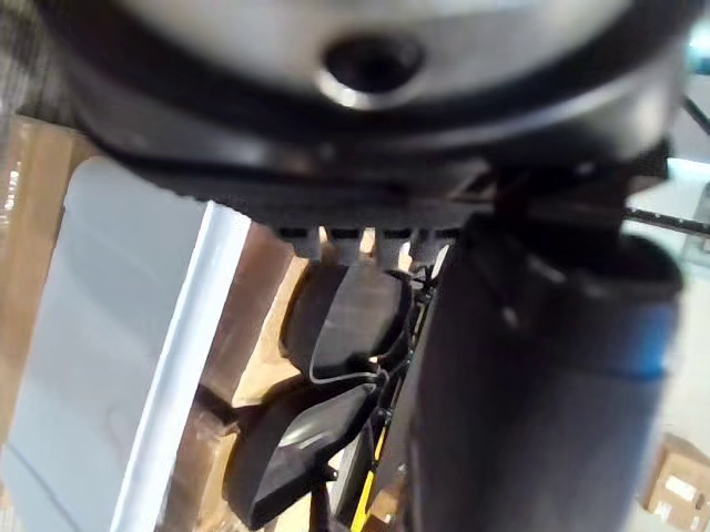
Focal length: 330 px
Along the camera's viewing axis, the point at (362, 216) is 0.076 m out.
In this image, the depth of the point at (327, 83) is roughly 0.044 m.
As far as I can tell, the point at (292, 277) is 0.348 m from the camera.
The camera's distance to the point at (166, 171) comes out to 0.054 m.
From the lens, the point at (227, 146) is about 0.049 m away.
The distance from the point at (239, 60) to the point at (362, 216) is 0.039 m.
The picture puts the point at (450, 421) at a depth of 0.057 m.
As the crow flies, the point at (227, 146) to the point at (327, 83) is 0.017 m.
